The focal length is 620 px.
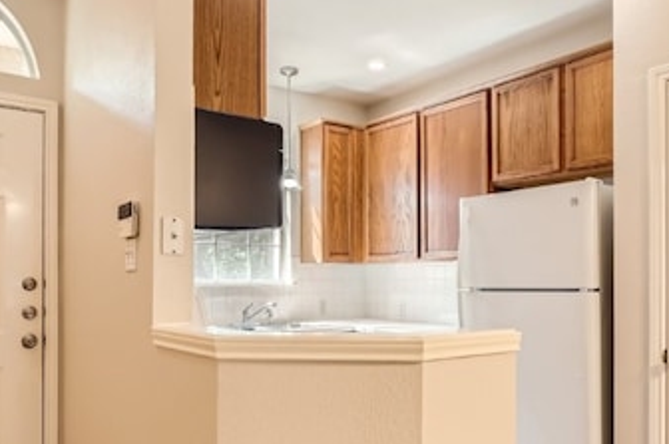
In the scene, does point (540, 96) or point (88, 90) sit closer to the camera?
point (88, 90)

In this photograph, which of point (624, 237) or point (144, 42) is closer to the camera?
point (144, 42)

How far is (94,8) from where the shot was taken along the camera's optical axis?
2690 mm

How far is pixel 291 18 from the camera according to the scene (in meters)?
3.62

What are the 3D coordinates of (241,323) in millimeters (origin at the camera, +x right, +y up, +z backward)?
(-641, -716, -4273)

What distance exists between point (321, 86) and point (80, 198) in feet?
7.94

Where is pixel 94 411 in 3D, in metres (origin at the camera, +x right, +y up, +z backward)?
(-0.99, -0.79, -2.53)

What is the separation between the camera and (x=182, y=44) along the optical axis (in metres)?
2.07

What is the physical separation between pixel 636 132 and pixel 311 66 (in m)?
2.35

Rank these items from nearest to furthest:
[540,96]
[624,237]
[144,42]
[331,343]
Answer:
[331,343] < [144,42] < [624,237] < [540,96]

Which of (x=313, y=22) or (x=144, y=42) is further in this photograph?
(x=313, y=22)

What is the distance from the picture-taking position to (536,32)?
382cm

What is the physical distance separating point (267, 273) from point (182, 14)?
2.72m

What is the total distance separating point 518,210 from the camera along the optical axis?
3116mm

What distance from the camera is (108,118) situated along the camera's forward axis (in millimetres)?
2476

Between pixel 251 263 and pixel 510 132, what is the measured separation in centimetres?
205

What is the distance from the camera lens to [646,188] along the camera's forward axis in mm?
2553

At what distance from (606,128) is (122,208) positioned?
233 centimetres

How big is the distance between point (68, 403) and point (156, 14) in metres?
1.88

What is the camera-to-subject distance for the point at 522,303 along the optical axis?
3.05 meters

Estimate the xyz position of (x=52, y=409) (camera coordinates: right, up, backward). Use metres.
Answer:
(-1.36, -0.91, -2.96)

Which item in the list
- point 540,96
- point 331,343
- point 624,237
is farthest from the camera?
point 540,96

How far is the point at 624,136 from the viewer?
2664 mm
